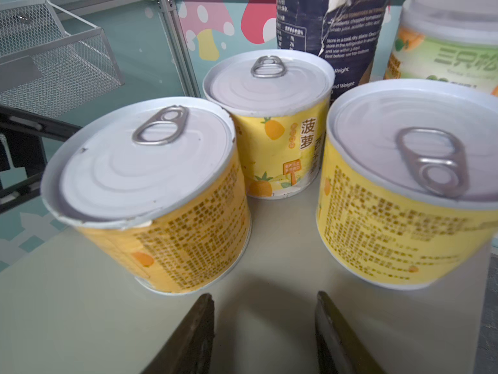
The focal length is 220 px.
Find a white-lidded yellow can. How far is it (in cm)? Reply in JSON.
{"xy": [440, 158], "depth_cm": 7.5}
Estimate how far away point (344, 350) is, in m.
0.067
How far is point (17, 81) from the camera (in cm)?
26.4
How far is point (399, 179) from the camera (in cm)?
7.0
